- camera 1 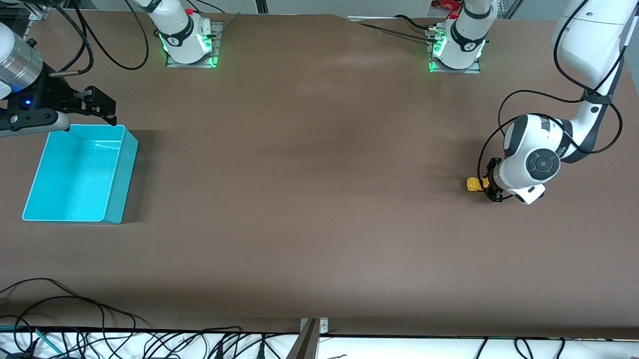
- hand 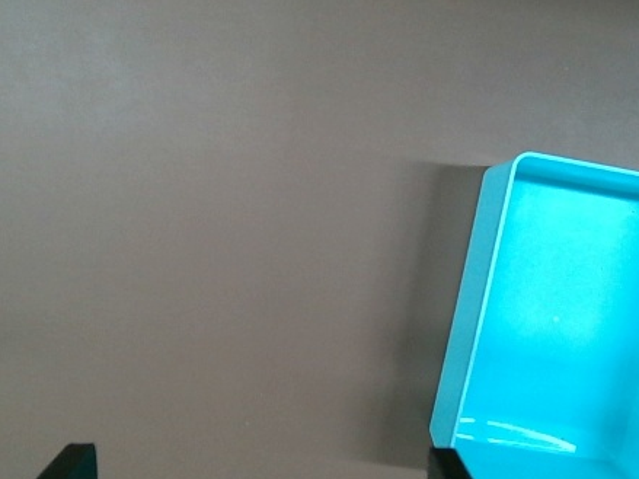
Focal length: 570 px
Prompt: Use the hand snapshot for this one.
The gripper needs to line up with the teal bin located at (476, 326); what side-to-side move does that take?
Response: Something like 17.3 cm to the right.

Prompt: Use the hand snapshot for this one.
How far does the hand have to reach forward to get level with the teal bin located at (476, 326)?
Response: That'd be 35.2 cm.

